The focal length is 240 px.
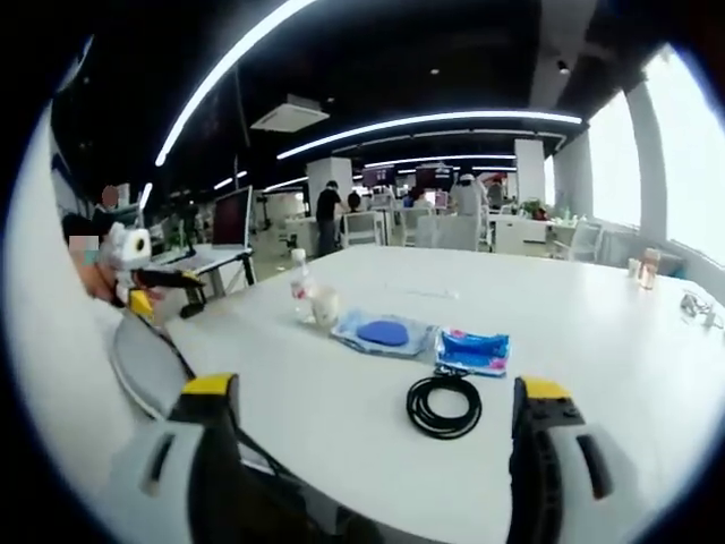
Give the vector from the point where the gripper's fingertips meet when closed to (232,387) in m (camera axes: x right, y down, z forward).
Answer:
(-0.078, -0.002, -0.039)

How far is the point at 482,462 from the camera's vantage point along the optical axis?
188mm

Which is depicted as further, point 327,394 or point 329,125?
point 329,125

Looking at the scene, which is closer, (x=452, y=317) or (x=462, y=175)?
(x=452, y=317)

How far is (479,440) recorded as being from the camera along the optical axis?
0.727 ft

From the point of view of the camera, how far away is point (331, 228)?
391.4 cm

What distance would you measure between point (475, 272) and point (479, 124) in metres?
4.96

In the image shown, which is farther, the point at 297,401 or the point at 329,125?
the point at 329,125

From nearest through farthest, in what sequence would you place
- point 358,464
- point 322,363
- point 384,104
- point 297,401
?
1. point 358,464
2. point 297,401
3. point 322,363
4. point 384,104

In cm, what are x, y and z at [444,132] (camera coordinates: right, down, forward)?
(164.8, -331.8, 459.5)

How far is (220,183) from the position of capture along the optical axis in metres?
4.88

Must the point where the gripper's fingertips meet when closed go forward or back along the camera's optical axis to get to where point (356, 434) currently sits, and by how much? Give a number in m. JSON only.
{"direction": "forward", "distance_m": 0.129}

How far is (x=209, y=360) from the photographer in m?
0.40

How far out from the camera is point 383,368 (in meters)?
0.39

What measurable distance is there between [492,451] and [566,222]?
3.58 metres

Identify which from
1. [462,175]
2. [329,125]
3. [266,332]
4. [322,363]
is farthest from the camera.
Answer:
[329,125]

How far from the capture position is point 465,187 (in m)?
2.60

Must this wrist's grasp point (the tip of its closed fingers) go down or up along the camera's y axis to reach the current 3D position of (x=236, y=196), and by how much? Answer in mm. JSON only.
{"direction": "up", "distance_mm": 376}

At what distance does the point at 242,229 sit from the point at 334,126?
14.432ft

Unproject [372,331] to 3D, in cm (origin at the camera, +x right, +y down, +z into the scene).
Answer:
(-0.3, 11.9, 49.1)

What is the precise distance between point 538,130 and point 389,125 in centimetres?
341.3

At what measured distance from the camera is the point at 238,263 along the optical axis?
2.02 meters

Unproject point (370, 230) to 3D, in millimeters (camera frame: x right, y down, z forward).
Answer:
(-34, -628, 3303)

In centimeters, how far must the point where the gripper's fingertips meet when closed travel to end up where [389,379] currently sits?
26.1

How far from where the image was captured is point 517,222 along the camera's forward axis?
2.70 metres

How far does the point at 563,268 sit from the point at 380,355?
36.34 inches

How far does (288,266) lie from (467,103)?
14.021ft
